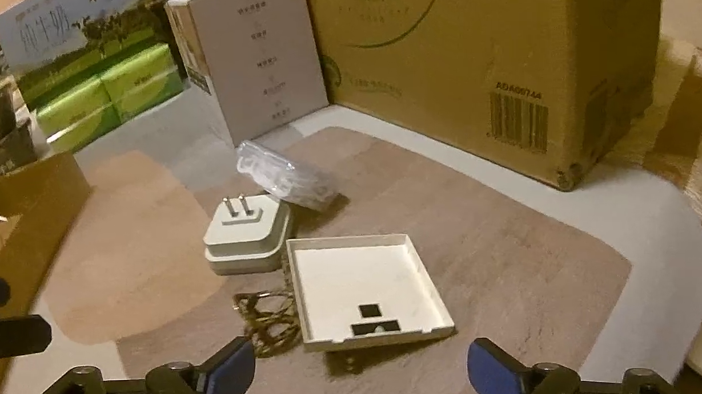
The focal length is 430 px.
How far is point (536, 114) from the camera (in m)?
0.29
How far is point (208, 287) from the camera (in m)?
0.30
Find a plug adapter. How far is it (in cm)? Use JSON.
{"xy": [247, 235], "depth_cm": 29.9}
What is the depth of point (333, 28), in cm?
42.2
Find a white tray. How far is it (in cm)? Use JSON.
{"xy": [364, 291], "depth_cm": 26.2}
